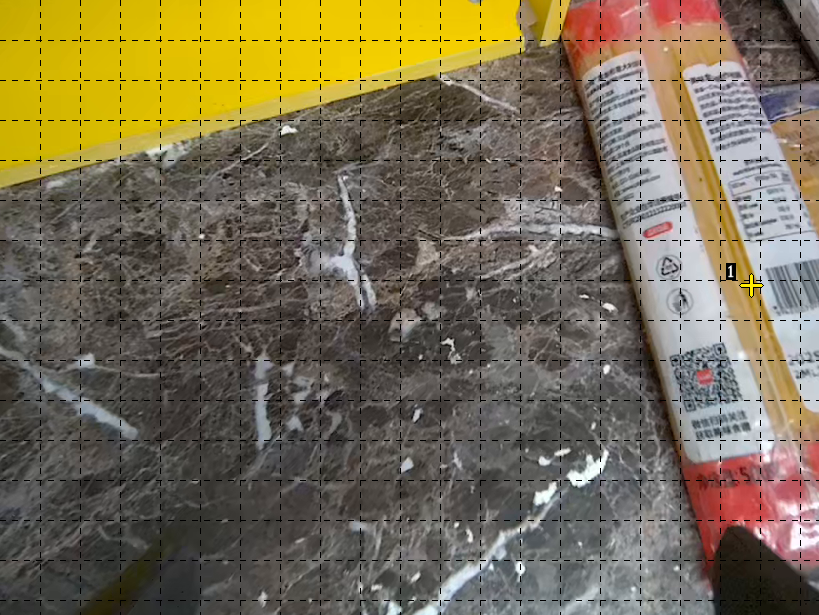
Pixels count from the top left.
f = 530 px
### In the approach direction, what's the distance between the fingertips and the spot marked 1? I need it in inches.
5.4 in

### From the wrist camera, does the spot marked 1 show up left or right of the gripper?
Right

